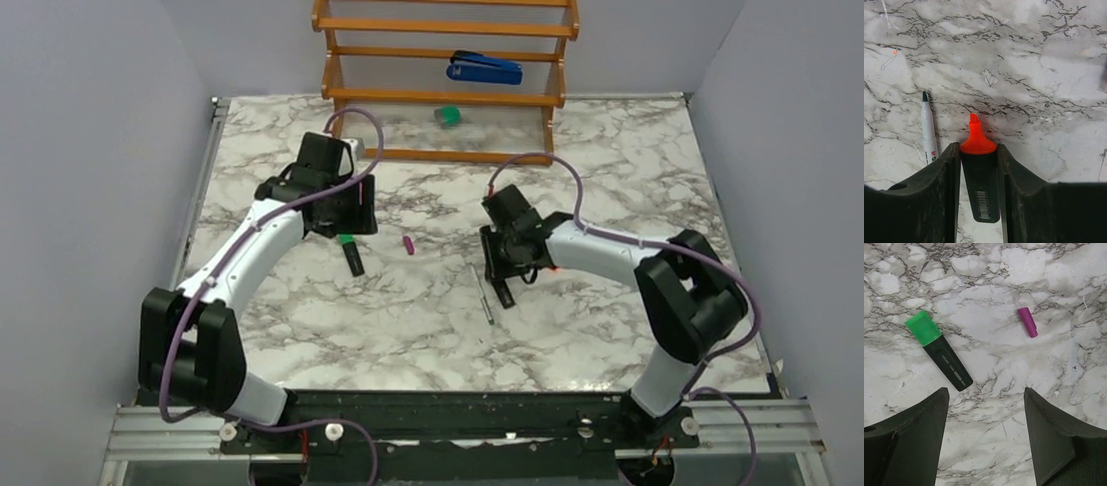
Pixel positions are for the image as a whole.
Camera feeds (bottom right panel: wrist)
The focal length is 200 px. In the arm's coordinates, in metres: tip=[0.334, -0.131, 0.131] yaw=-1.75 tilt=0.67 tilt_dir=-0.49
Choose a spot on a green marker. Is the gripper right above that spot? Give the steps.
Green marker: pixel (947, 364)
Where the gripper would land: (969, 360)
Offset right in the image ≈ -0.028 m
Offset up in the image ≈ -0.001 m
Image right, in the arm's axes = (cos(yaw), sin(yaw)) = (cos(-1.75), sin(-1.75)) = (-0.178, -0.984)
Image up, in the arm's axes = (-sin(yaw), cos(yaw)) = (0.984, -0.178)
Move = offset right × image right + offset up × image up = -0.028 × (-0.178, -0.984) + (-0.001) × (0.984, -0.178) = (0.004, 0.028) m
New position = tip + move = (0.334, -0.131) + (0.004, 0.028) = (0.338, -0.103) m
Distance to move = √(0.004² + 0.028²) = 0.028 m
Lined up (within 0.02 m)? 0.028 ≥ 0.02, so no
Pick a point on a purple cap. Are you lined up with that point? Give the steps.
Purple cap: pixel (1027, 322)
Where the gripper would land: (969, 360)
Offset right in the image ≈ 0.073 m
Offset up in the image ≈ 0.049 m
Image right, in the arm's axes = (cos(yaw), sin(yaw)) = (cos(-1.75), sin(-1.75)) = (-0.178, -0.984)
Image up, in the arm's axes = (-sin(yaw), cos(yaw)) = (0.984, -0.178)
Move = offset right × image right + offset up × image up = 0.073 × (-0.178, -0.984) + 0.049 × (0.984, -0.178) = (0.035, -0.081) m
New position = tip + move = (0.334, -0.131) + (0.035, -0.081) = (0.369, -0.212) m
Distance to move = √(0.035² + (-0.081)²) = 0.088 m
Lined up (within 0.02 m)? 0.088 ≥ 0.02, so no
